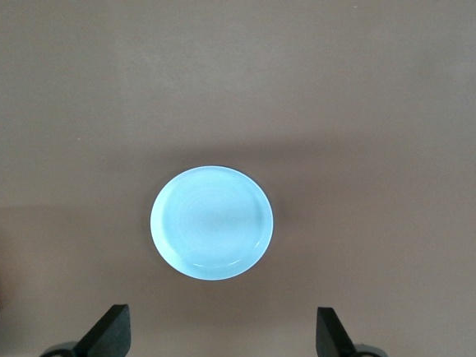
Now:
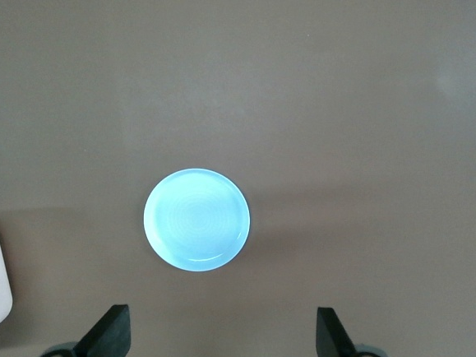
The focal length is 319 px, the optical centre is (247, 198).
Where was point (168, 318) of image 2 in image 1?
[176, 327]
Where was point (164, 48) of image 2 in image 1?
[177, 14]
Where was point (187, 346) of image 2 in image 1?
[195, 355]
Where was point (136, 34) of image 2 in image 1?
out of view
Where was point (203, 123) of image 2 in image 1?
[223, 111]
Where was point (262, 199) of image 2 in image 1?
[287, 201]
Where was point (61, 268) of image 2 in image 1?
[53, 273]
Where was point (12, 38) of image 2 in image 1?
out of view
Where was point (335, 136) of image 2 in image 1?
[374, 132]
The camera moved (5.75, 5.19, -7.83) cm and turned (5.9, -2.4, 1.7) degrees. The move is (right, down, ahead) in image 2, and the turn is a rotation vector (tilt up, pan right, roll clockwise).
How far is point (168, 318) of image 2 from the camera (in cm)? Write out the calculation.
Same point in image 1: (176, 327)
Lens distortion: small
Without the rotation = (176, 327) rotated by (-5.9, 2.4, -1.7) degrees = (191, 368)
Parallax in y = 368 - 318 = 50 px
Pixels from centre = 368 - 198 = 170 px
Depth = (focal length × move down - pixels from centre × move ahead) / parallax = (319 × 5.19 - 170 × (-7.83)) / 50 = (1655.61 - (-1331.1)) / 50 = 2986.71 / 50 = 59.7 cm
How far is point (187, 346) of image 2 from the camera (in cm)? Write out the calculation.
Same point in image 1: (195, 355)
Lens distortion: small
Without the rotation = (195, 355) rotated by (-5.9, 2.4, -1.7) degrees = (211, 398)
Parallax in y = 398 - 346 = 52 px
Pixels from centre = 398 - 198 = 200 px
Depth = (focal length × move down - pixels from centre × move ahead) / parallax = (319 × 5.19 - 200 × (-7.83)) / 52 = (1655.61 - (-1566)) / 52 = 3221.61 / 52 = 62.0 cm
